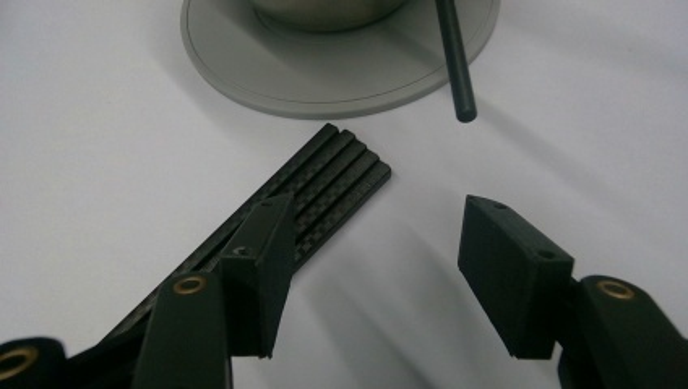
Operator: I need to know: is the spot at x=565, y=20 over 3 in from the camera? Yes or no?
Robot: yes
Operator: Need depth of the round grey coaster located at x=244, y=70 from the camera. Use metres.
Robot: That's 0.160 m.
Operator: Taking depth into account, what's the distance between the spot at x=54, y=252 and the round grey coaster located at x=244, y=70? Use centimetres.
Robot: Around 10.5 cm, point to point.
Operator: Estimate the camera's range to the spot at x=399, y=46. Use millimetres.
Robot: 158 mm.
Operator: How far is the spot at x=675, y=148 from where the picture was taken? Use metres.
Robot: The depth is 0.130 m.
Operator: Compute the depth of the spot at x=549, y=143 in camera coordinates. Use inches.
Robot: About 5.3 in from the camera.
